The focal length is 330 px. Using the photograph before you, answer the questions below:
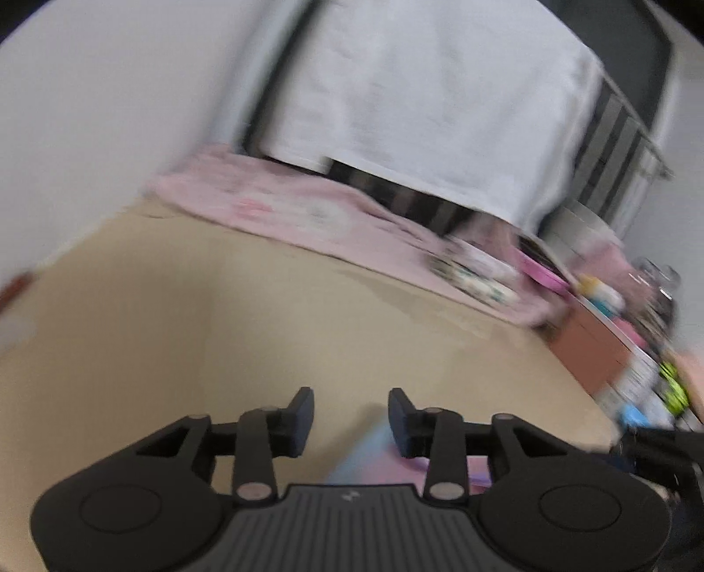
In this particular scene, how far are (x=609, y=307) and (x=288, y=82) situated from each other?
35.19 inches

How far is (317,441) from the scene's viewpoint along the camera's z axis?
0.215 meters

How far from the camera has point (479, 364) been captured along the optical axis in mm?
431

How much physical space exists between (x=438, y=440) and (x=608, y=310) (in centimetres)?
75.7

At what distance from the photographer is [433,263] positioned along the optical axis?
727mm

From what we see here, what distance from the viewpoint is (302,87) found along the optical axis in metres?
0.570

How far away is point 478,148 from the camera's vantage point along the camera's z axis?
704mm

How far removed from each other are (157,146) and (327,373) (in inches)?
17.54

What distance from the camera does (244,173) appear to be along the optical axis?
0.621 metres

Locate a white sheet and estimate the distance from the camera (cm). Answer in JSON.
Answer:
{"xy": [440, 101], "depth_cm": 64.5}

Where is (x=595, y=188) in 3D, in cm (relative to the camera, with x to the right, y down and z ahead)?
(87.3, -47.4, 87.4)

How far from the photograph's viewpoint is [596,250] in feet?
2.398

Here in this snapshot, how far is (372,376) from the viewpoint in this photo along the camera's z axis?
307 millimetres

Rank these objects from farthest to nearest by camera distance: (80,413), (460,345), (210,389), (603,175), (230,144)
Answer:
(603,175) → (230,144) → (460,345) → (210,389) → (80,413)

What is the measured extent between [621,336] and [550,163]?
0.544 meters

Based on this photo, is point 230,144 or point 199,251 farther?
point 230,144

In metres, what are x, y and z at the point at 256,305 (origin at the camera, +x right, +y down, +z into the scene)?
(-0.098, -0.014, 0.323)

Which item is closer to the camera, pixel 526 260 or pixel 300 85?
pixel 300 85

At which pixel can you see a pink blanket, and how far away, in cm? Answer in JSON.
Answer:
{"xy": [307, 216], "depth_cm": 56.2}
